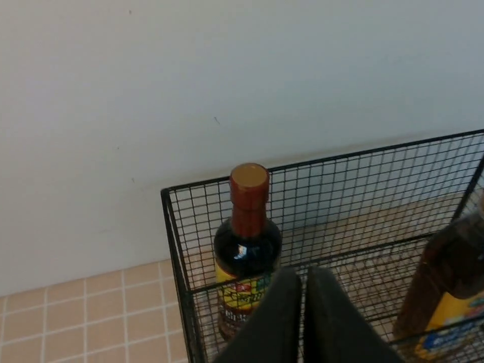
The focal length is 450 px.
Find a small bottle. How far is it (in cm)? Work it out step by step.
Pixel: (248, 235)
Edge pixels: (214, 252), (280, 249)
Size in the image = √((280 - 214)² + (252 - 249)²) = 66 px
True size ≈ 5.9 cm
Depth = focal length × true size / size in the image = 450 × 5.9 / 66 = 40.2 cm
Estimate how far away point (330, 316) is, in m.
0.089
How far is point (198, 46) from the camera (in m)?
0.411
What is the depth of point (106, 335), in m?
0.560
